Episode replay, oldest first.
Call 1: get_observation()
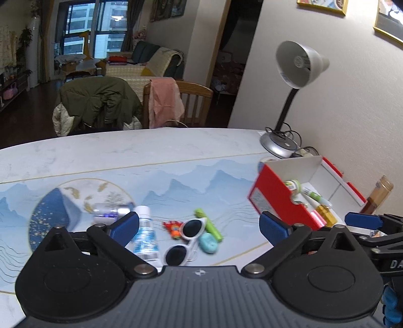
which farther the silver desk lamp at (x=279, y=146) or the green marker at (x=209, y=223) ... The silver desk lamp
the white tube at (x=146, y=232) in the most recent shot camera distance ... 29.0 cm
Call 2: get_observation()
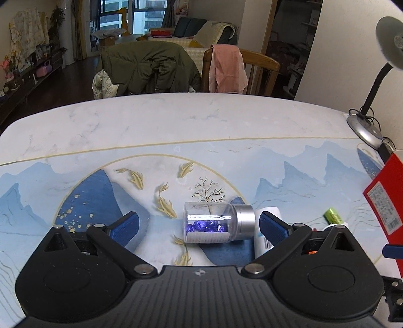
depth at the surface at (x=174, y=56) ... 86.1 cm
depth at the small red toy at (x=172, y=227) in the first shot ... 32.5 cm
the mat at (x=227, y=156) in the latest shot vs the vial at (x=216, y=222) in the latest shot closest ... The vial
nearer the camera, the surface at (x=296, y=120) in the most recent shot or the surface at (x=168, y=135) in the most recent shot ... The surface at (x=168, y=135) in the most recent shot
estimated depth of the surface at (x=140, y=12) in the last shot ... 300.4 cm
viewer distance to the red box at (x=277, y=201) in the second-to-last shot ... 35.5 cm
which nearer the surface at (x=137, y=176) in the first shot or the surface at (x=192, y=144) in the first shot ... The surface at (x=137, y=176) in the first shot
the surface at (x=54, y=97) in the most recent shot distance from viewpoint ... 196.0 cm
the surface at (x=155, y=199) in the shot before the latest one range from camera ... 38.5 cm
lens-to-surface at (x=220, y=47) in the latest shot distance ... 79.6 cm
